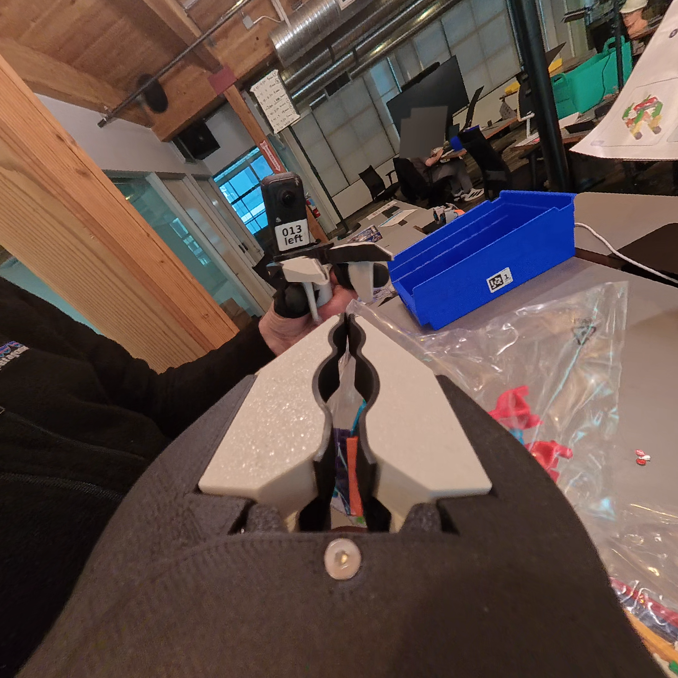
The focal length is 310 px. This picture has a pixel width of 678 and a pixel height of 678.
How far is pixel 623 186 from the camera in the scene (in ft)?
7.869

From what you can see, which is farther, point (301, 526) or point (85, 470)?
point (301, 526)

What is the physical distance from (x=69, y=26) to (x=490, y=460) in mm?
4646

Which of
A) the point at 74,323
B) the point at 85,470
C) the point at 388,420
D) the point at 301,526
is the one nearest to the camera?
the point at 388,420

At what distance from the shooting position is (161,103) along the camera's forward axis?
4.184 metres

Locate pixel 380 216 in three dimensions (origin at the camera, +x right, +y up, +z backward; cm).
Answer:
(35.8, 101.9, -258.9)

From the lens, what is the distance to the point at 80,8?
2778 millimetres

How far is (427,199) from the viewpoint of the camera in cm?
444.1

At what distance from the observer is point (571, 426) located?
0.304 m

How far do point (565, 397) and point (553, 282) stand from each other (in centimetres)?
24.7

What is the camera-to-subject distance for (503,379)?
1.239ft

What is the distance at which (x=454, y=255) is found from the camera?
69.2 centimetres

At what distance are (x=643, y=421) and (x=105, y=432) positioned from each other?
1.705ft

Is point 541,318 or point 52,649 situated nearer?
point 52,649

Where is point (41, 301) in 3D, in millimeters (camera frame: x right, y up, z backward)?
(-356, 45, -381)

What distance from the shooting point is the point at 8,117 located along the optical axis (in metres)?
0.537

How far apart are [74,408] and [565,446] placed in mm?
476

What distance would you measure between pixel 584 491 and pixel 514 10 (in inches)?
42.18

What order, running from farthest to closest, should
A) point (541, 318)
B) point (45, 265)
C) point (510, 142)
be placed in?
point (510, 142), point (45, 265), point (541, 318)

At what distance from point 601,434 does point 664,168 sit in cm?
314.1

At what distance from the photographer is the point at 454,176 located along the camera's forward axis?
4305 millimetres

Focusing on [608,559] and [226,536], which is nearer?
[226,536]

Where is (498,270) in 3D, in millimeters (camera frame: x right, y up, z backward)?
(270, 115, -514)
